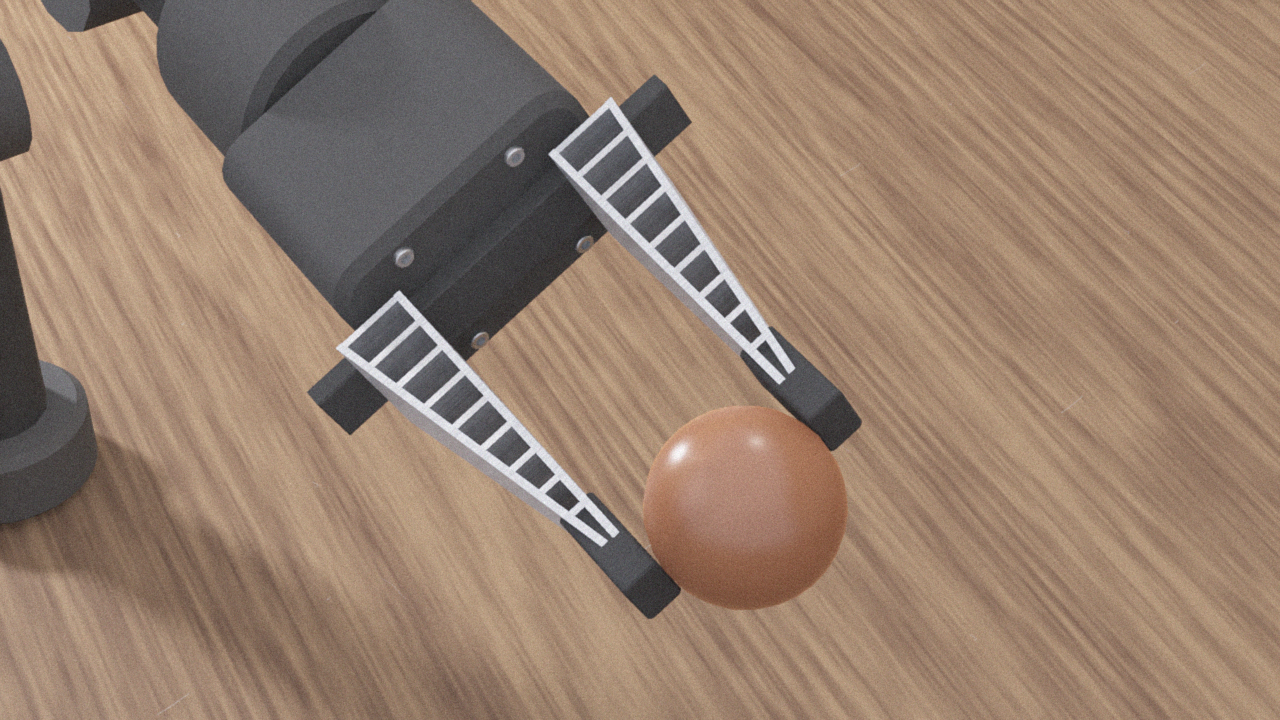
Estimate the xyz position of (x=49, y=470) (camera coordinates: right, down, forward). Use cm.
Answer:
(-25.1, 4.7, 109.3)

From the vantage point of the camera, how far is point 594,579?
3.495ft

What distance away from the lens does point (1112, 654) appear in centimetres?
102.3

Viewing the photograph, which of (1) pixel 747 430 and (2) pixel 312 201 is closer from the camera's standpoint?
(1) pixel 747 430

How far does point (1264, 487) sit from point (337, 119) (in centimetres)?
60.9

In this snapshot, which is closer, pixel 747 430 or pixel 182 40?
pixel 747 430

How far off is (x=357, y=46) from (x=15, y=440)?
53.0 cm

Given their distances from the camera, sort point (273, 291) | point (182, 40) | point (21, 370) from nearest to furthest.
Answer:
point (182, 40), point (21, 370), point (273, 291)

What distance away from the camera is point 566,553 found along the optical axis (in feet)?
3.54

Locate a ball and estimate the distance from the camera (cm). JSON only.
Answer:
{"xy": [745, 507], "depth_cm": 51.7}

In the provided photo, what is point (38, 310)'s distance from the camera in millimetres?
1221

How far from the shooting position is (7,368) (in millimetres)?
1074

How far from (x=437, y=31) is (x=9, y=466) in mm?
539

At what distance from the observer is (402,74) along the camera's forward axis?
602mm

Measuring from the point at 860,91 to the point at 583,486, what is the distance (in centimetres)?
33.9

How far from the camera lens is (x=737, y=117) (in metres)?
1.33

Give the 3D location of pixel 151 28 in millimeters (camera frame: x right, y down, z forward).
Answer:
(-270, -183, 1421)

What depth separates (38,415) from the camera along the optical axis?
1101mm
